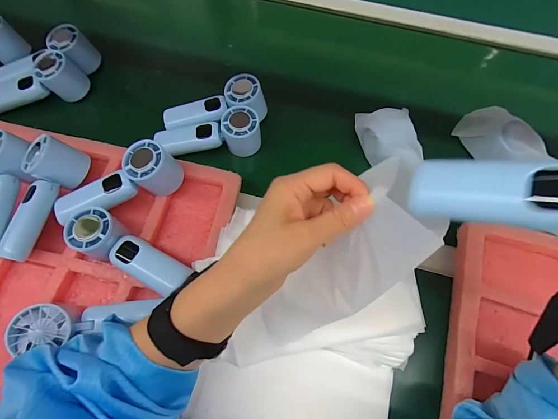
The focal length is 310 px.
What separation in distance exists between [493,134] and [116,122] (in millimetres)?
626

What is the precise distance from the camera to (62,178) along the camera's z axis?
1.282ft

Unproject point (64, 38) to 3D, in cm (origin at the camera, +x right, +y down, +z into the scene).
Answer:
(-31.1, -24.7, 45.2)

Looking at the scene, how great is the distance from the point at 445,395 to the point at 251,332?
229 mm

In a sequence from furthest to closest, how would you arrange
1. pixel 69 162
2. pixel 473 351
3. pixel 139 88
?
pixel 139 88
pixel 69 162
pixel 473 351

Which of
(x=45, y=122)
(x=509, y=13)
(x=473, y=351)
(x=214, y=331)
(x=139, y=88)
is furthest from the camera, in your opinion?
(x=509, y=13)

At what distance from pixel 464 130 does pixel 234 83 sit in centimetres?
34.5

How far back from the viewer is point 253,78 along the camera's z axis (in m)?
0.45

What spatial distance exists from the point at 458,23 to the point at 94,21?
0.76 metres

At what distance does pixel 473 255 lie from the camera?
38.9 centimetres

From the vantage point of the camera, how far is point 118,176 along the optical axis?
380 millimetres

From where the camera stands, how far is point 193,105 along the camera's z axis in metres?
0.46

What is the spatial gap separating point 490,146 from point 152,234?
0.48 metres

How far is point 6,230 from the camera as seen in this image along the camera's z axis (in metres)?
0.36

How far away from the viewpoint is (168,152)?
0.40 m

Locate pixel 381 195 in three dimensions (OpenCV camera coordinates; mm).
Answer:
(75, -10, 228)

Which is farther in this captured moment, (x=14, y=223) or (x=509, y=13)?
(x=509, y=13)

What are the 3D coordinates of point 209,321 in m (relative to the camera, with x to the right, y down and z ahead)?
(-0.054, 0.086, 0.240)

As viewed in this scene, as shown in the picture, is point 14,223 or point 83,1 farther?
point 83,1

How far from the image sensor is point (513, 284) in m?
0.39

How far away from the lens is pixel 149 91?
1.996 ft

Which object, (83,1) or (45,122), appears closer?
(45,122)

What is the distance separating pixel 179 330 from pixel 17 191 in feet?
0.98
